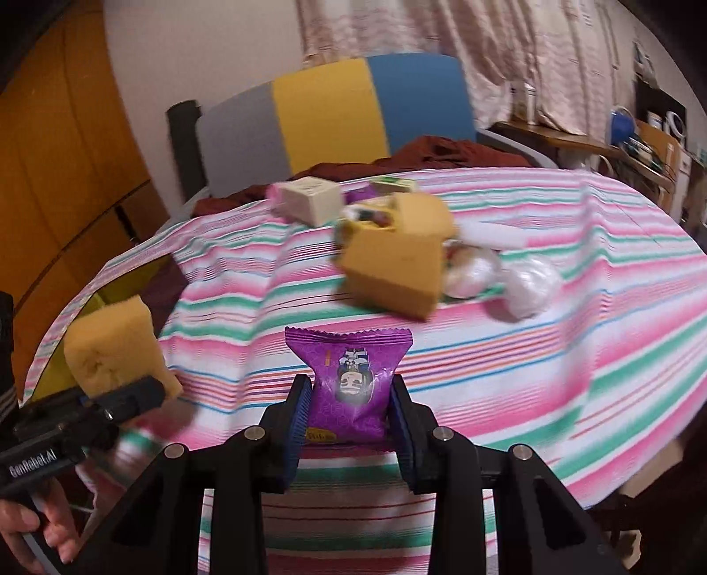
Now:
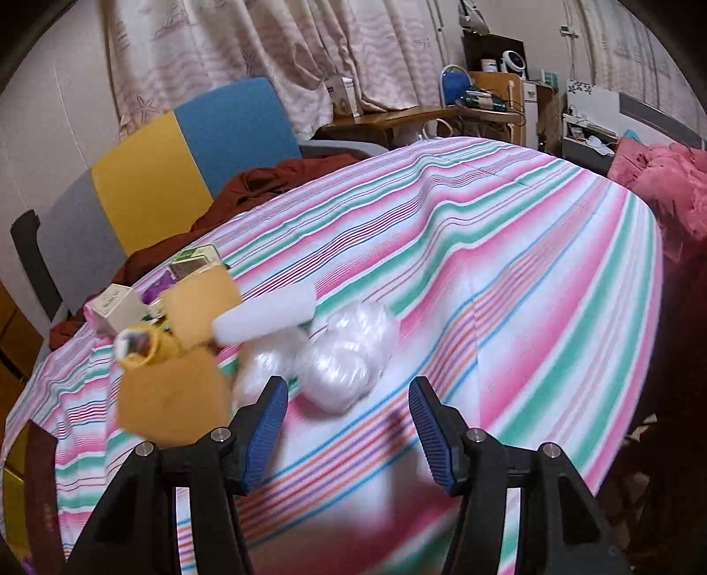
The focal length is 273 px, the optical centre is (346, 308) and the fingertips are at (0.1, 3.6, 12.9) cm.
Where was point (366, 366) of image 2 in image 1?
[547, 293]
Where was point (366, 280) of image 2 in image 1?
[538, 253]
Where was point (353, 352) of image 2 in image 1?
[544, 280]
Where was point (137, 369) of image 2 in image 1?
[376, 231]
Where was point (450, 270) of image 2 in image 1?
[596, 270]
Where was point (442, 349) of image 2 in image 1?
[582, 312]
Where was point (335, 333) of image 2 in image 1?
[533, 265]
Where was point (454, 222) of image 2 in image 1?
[603, 242]
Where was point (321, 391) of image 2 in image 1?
[522, 292]
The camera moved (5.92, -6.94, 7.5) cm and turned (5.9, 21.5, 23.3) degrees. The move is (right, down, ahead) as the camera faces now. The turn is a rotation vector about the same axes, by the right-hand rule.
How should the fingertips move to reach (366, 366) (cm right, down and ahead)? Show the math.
In image 1: (547, 293)
Lens distortion: too large to triangulate
Depth by eye ≈ 14.2 cm
Right of the camera = (x − centre x) × depth / focal length = (366 − 346) × 14.2 / 273 = 1.0 cm
Down from the camera = (y − centre y) × depth / focal length = (366 − 308) × 14.2 / 273 = 3.0 cm
From the fingertips = (right, down, depth) − fingertips = (1.0, 3.0, 14.2) − (0.1, 3.6, 12.9) = (0.9, -0.6, 1.3) cm
Between the fingers? maybe
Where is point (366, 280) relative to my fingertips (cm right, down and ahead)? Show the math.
In image 1: (538, 253)
Lens distortion: too large to triangulate
Depth by eye ≈ 23.7 cm
Right of the camera = (x − centre x) × depth / focal length = (366 − 346) × 23.7 / 273 = 1.7 cm
Down from the camera = (y − centre y) × depth / focal length = (280 − 308) × 23.7 / 273 = -2.4 cm
From the fingertips = (right, down, depth) − fingertips = (1.7, -2.4, 23.7) − (0.1, 3.6, 12.9) = (1.6, -6.0, 10.8) cm
Between the fingers? no
